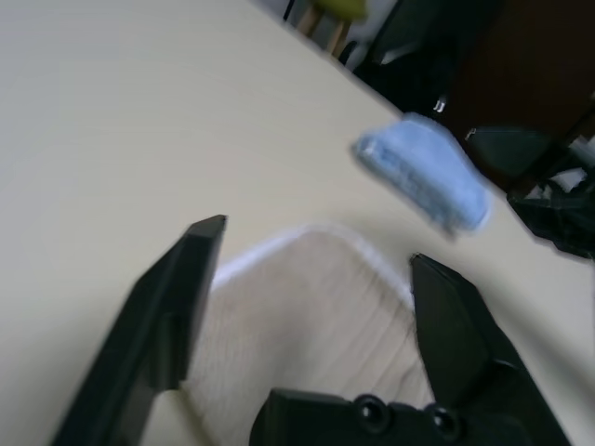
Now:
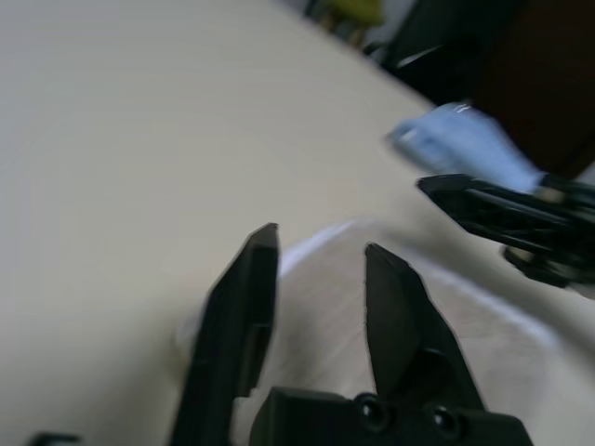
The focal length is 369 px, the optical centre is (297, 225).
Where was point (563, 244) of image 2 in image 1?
moved
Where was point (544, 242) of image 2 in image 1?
moved
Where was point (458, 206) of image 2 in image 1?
moved
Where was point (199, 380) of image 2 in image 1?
on the gripper
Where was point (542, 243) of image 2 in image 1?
moved
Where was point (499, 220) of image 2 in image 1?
moved
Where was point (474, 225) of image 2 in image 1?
moved
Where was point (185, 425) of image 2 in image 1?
on the gripper
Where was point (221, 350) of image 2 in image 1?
on the gripper
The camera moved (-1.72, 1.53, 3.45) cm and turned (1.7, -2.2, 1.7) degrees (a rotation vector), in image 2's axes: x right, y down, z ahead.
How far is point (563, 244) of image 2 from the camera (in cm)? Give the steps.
In image 1: it moved, so can't triangulate
Depth by eye ≈ 21.8 cm
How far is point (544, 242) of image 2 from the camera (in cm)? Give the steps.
In image 1: it moved, so can't triangulate
Depth by eye ≈ 22.2 cm
